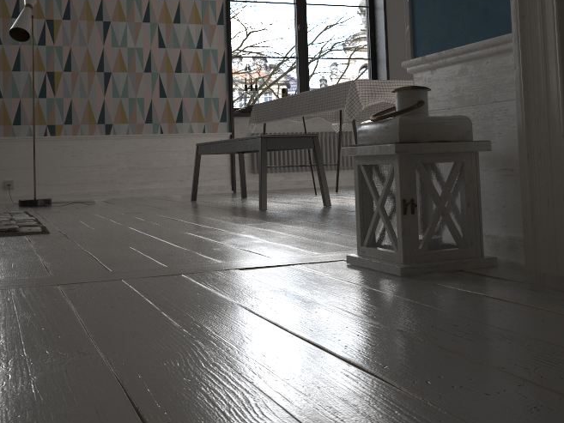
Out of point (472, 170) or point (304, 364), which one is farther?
point (472, 170)

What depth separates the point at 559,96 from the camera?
5.80ft

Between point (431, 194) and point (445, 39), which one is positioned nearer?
point (431, 194)

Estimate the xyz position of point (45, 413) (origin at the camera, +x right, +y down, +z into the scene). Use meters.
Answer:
(-0.28, 0.24, 0.94)

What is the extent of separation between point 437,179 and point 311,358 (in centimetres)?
93

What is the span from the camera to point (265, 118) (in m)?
6.16

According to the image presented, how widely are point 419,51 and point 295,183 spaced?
228 inches

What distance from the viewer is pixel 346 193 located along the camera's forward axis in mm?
6491

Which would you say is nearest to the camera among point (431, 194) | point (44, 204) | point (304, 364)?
point (304, 364)

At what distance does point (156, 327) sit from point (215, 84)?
6.25 m

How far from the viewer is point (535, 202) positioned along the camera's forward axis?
6.09 feet

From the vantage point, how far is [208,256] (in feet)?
7.90

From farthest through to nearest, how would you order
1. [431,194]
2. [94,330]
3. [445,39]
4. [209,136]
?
[209,136]
[445,39]
[431,194]
[94,330]

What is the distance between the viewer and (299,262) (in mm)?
2175

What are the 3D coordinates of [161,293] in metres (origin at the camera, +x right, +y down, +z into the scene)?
(-0.27, 0.18, 1.76)

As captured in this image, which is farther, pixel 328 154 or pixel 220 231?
pixel 328 154

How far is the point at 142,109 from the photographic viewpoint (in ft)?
23.7

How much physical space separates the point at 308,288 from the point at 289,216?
88.7 inches

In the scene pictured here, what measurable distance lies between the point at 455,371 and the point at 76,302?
926 millimetres

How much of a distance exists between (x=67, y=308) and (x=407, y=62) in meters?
1.32

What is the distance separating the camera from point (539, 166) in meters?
1.84

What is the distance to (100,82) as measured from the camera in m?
7.05

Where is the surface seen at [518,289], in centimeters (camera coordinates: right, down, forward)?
(50, 16, 164)
